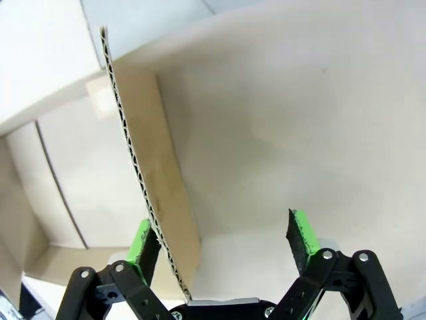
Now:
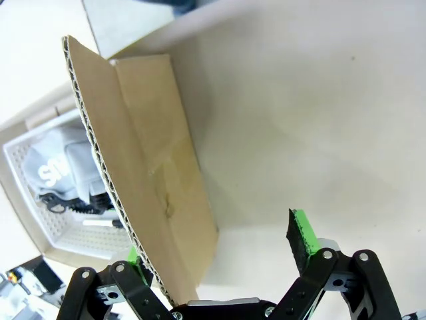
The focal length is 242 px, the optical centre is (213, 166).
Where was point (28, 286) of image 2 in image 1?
[4, 311]
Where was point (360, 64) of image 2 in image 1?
[329, 77]
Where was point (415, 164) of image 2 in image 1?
[383, 164]
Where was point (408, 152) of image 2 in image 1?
[376, 154]
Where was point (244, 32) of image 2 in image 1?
[225, 50]
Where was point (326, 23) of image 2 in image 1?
[299, 41]
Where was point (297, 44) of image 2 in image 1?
[273, 60]
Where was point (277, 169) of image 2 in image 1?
[255, 176]
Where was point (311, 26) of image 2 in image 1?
[285, 44]
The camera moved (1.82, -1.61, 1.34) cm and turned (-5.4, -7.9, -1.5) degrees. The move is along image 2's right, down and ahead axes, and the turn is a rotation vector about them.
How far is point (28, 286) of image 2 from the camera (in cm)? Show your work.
Match in image 1: (4, 311)
Lens distortion: too large to triangulate
Estimated depth ≈ 119.0 cm
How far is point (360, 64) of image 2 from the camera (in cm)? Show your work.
Match in image 1: (329, 77)
Lens distortion: too large to triangulate
Estimated depth ≈ 19.0 cm
